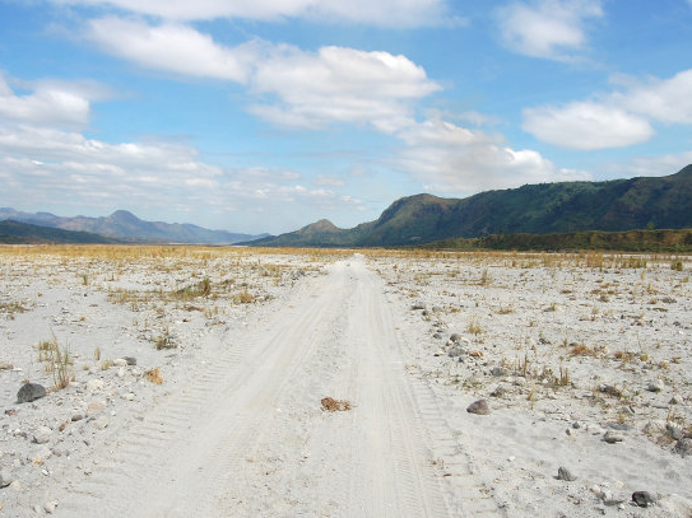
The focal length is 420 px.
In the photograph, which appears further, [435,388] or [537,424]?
[435,388]

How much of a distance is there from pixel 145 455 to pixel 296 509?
2494 millimetres

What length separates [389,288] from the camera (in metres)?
25.3

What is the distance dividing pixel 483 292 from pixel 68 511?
2161 cm

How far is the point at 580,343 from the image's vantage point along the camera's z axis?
12.1m

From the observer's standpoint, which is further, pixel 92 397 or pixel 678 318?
pixel 678 318

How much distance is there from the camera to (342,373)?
372 inches

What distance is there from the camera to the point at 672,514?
14.8 feet

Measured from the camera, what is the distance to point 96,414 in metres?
7.07

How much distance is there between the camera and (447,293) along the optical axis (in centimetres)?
2275

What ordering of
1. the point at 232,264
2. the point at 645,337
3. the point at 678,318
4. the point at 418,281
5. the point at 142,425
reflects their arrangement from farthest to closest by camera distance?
1. the point at 232,264
2. the point at 418,281
3. the point at 678,318
4. the point at 645,337
5. the point at 142,425

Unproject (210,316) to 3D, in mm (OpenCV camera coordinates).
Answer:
(-4958, 2117, 15611)

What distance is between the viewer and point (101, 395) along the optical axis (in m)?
7.96

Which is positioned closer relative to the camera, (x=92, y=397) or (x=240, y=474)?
(x=240, y=474)

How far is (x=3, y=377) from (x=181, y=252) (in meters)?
55.5

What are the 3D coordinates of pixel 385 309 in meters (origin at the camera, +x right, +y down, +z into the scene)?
(1.68, 2.16, 17.75)

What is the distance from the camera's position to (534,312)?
55.7ft

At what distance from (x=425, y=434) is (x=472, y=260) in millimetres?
48095

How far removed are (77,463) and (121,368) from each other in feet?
13.1

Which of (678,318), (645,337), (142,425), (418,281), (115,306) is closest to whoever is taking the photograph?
(142,425)

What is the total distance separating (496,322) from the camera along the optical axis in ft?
49.9

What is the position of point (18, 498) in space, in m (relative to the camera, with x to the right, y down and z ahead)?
(-3.76, 2.76, 4.92)

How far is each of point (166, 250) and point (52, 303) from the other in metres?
50.3
